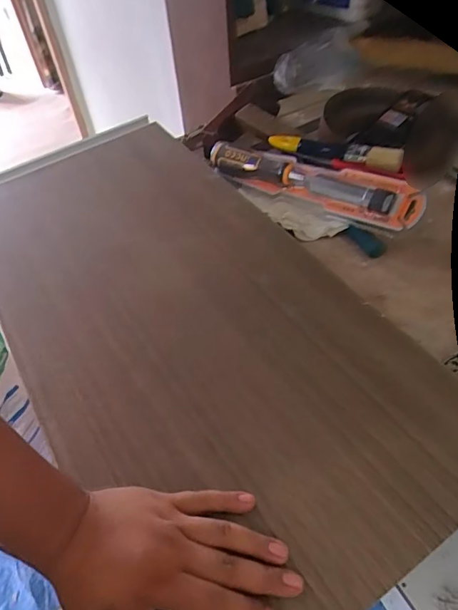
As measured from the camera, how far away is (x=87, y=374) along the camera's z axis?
449 mm

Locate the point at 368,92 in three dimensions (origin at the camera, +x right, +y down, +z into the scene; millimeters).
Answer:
(227, -346, 725)

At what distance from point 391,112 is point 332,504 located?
0.651 meters

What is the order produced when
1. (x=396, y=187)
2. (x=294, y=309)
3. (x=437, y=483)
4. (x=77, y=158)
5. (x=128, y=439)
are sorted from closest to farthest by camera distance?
(x=437, y=483)
(x=128, y=439)
(x=294, y=309)
(x=396, y=187)
(x=77, y=158)

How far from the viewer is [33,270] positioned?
1.853ft

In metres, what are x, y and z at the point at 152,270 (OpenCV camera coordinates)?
(-0.094, -0.042, 0.545)

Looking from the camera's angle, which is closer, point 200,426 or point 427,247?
point 200,426

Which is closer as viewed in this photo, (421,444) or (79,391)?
(421,444)

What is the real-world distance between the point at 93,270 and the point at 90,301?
49mm

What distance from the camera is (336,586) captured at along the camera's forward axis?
324 mm

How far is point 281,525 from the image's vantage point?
0.355 meters

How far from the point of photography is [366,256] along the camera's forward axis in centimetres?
56.2

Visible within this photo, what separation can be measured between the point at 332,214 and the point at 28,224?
1.363 ft

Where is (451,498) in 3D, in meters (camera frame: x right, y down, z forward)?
(0.175, 0.152, 0.348)

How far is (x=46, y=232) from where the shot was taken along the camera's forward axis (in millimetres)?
605

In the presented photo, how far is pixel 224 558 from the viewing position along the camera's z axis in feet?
1.027

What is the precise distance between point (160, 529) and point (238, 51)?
92.3cm

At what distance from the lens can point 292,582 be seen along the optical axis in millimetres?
313

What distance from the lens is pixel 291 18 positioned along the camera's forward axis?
1.009 metres

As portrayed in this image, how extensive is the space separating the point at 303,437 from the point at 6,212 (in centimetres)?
52.0

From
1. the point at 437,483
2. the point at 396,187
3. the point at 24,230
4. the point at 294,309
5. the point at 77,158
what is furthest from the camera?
the point at 77,158

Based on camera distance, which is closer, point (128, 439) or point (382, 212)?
point (128, 439)

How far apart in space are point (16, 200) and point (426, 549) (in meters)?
0.658
